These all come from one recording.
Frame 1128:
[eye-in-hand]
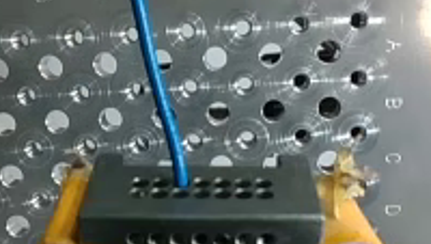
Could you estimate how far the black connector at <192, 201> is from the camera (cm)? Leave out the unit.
11.7
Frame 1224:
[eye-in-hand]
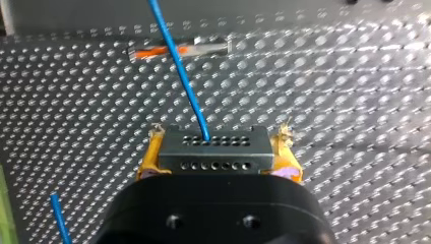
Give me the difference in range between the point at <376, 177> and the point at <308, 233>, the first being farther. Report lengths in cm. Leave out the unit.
25.3
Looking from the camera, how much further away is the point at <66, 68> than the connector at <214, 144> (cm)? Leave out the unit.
27.3
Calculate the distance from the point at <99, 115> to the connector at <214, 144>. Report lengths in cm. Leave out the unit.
31.8
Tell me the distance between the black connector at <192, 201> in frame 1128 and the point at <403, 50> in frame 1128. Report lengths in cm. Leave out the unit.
13.9
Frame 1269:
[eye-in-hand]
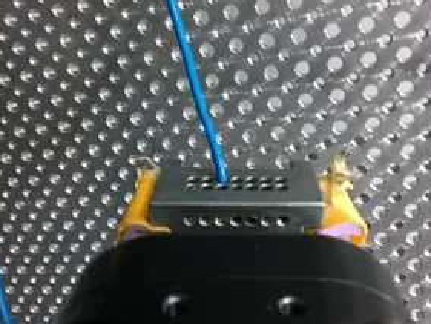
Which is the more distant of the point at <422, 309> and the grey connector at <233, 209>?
point at <422, 309>
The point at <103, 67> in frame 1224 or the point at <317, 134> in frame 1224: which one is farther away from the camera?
point at <103, 67> in frame 1224
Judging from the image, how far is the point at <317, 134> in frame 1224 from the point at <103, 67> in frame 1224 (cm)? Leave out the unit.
26.7
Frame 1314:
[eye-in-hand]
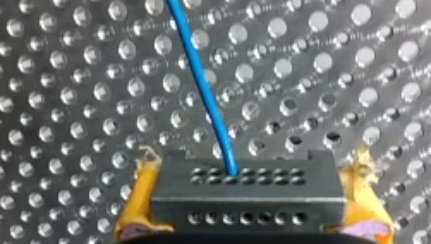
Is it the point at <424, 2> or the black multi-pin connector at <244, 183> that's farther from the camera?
point at <424, 2>
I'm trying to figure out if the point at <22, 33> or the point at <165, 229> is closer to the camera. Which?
point at <165, 229>
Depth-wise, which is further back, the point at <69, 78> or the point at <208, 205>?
point at <69, 78>
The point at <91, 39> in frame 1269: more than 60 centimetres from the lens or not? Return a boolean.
False
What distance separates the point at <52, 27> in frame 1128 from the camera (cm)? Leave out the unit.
23.2
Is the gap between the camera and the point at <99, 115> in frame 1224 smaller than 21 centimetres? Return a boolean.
False
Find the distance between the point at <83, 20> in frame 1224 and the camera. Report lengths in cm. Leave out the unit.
36.8
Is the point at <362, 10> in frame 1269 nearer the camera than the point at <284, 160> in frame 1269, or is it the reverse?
point at <362, 10> in frame 1269
